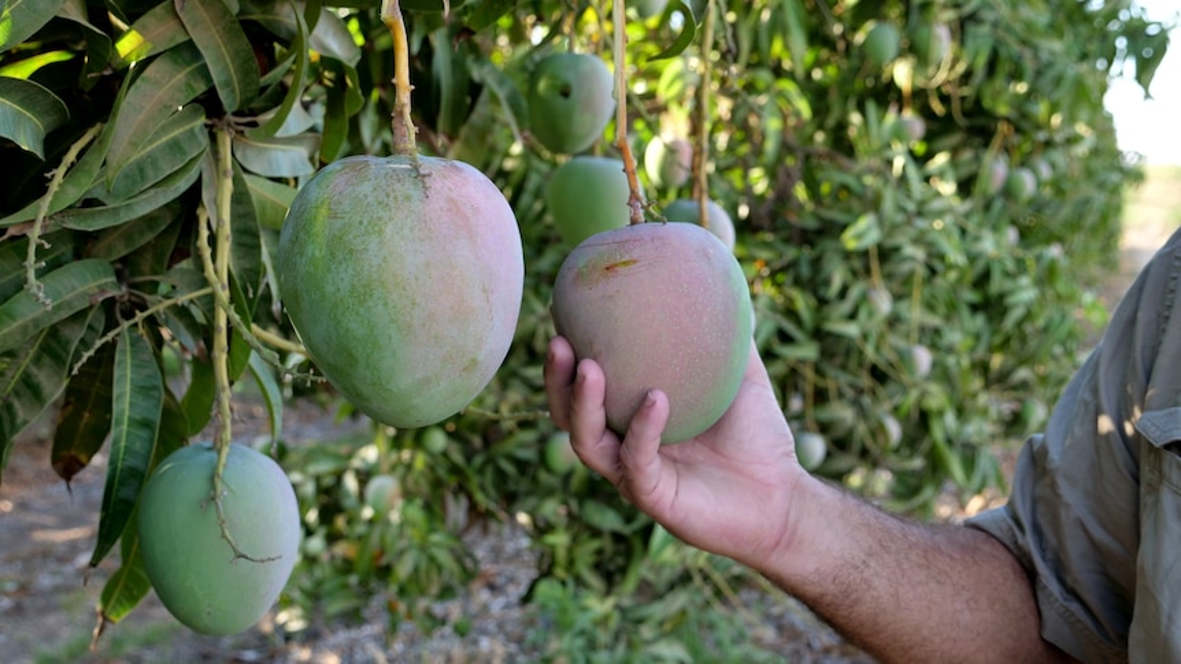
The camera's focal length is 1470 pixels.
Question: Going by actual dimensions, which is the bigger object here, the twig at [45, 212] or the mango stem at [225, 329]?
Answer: the mango stem

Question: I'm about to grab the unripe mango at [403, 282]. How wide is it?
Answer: 11.9 cm

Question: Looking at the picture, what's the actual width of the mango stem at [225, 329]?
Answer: 0.7 cm

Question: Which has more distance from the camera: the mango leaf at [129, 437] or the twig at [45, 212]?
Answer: the mango leaf

